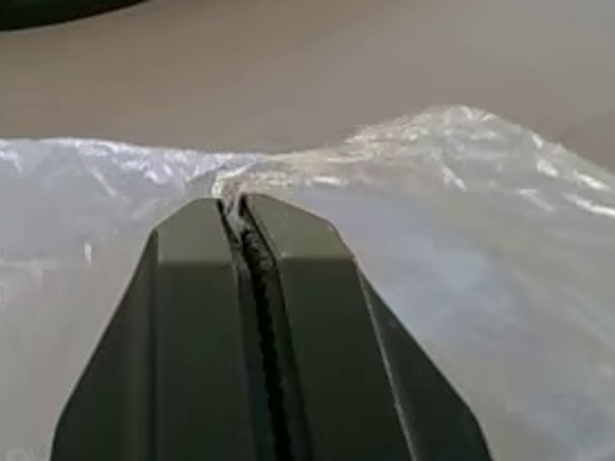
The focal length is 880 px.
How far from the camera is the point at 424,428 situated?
6.7cm

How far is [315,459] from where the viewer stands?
6.2cm

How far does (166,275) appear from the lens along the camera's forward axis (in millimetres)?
74

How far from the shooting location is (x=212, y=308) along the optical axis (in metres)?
0.071

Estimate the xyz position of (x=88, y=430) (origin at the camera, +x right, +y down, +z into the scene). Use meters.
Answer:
(-0.016, 0.015, 0.064)

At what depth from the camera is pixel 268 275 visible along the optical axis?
7.8cm

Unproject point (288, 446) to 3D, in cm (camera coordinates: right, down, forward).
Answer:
(-0.2, 1.5, 6.5)

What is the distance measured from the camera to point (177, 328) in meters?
0.069

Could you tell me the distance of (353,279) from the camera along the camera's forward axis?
0.078m

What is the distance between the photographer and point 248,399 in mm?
64

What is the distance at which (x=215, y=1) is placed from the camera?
397mm
